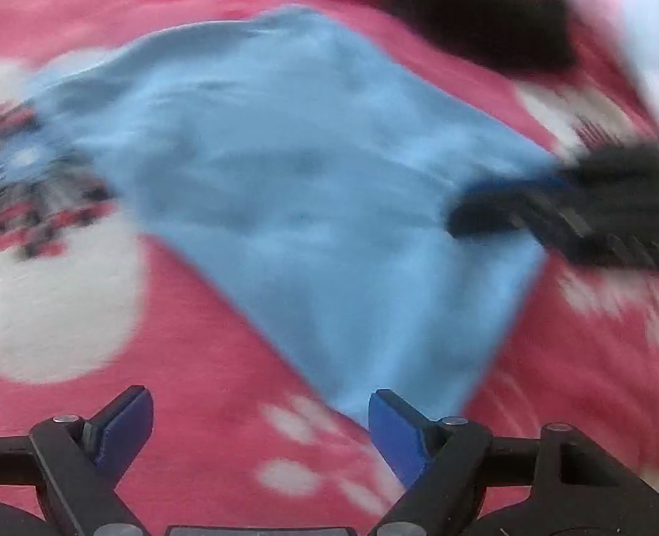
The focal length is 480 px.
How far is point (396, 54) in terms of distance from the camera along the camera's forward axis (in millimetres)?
387

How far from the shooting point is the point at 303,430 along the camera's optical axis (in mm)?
183

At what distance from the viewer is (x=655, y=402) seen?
256mm

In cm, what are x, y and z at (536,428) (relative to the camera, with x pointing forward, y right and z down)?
(21.7, 10.7, 7.9)

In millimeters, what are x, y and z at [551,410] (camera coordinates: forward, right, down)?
(225, 119, 73)

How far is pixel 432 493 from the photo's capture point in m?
0.073

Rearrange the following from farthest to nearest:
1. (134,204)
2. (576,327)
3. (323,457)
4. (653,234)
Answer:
(576,327) > (134,204) > (323,457) > (653,234)

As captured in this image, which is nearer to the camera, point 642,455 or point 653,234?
point 653,234

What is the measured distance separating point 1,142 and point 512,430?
1.024 feet

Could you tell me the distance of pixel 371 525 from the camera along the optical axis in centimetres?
16.9

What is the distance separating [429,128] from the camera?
0.301 m

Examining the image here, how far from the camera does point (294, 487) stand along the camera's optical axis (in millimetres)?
169

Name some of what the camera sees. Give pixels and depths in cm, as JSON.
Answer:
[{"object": "blue cloth", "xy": [310, 196], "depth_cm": 24.0}]

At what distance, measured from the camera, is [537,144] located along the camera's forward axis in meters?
0.373

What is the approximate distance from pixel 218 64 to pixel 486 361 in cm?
23.7

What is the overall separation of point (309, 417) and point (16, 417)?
11.7cm

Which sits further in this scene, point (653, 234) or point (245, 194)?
point (245, 194)

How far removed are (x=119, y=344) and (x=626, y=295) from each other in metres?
0.326
